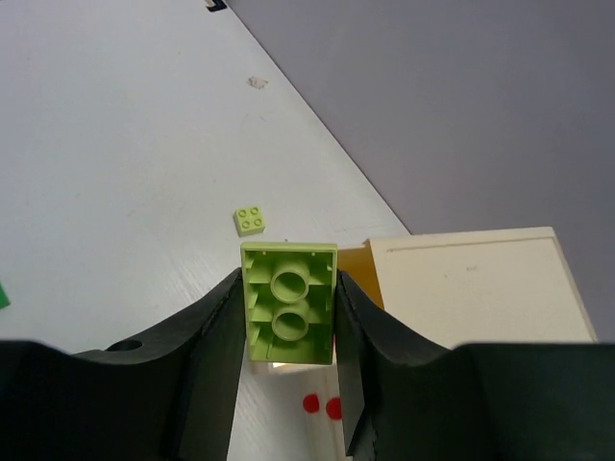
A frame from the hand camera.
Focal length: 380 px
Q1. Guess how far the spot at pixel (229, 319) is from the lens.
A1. 10.9 centimeters from the camera.

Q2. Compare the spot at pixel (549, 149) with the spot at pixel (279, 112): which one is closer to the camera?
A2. That would be the spot at pixel (549, 149).

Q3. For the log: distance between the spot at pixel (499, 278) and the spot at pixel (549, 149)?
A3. Estimated: 16.2 centimeters.

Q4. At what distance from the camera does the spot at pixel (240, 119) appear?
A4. Its depth is about 55.3 centimeters.

